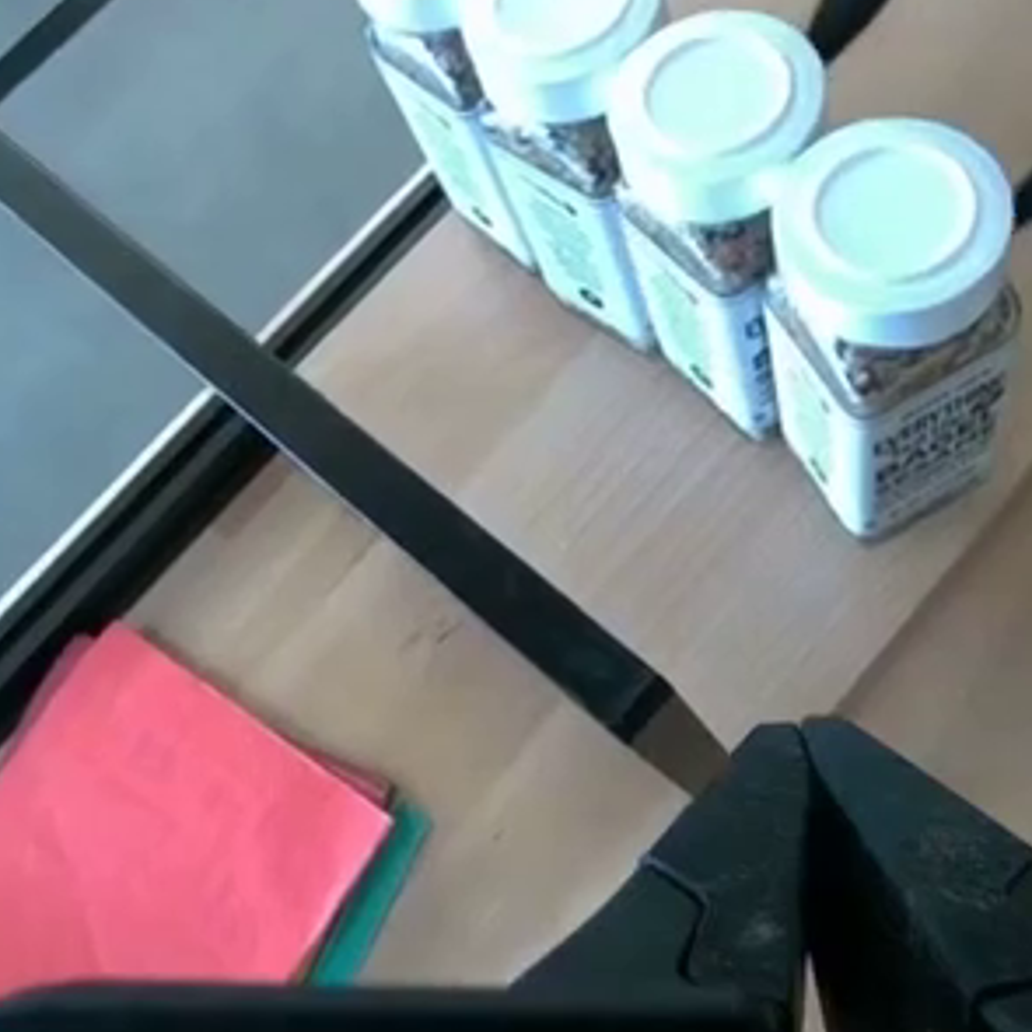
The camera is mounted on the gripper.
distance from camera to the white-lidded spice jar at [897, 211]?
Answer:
21.0 cm
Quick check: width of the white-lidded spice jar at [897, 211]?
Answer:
5.0 cm
